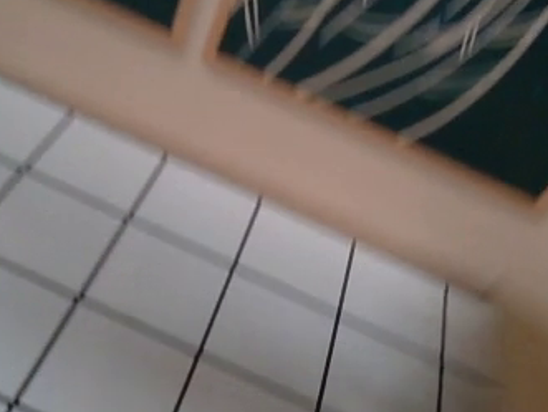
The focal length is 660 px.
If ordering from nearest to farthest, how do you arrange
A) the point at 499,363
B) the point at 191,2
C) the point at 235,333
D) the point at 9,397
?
1. the point at 9,397
2. the point at 235,333
3. the point at 191,2
4. the point at 499,363

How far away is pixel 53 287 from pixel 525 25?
0.399 m

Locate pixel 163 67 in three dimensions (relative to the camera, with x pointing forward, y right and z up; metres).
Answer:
(0.588, -0.099, 0.123)

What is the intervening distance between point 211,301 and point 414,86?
24.1 centimetres

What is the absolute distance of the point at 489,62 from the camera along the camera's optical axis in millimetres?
532

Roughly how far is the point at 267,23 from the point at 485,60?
0.567 ft

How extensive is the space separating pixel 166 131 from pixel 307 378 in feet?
0.885

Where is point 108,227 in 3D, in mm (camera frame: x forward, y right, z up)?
(539, -139, -18)

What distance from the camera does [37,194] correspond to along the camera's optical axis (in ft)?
1.751

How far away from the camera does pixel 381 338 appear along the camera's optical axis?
568 mm

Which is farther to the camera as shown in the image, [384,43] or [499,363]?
[499,363]

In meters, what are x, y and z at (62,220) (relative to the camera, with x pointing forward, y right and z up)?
(0.523, -0.173, -0.012)

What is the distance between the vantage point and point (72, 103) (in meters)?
0.627

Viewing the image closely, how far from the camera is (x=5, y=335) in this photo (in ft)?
1.416

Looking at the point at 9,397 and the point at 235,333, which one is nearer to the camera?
the point at 9,397

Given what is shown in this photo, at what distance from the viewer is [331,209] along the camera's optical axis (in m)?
0.641

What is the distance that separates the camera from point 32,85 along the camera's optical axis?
62.4cm

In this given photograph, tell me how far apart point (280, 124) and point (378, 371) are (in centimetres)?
23.2

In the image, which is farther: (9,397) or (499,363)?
(499,363)

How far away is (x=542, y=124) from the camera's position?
1.816 feet

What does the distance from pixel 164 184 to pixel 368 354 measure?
236 millimetres

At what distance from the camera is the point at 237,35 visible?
560 mm

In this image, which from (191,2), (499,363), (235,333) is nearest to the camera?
(235,333)
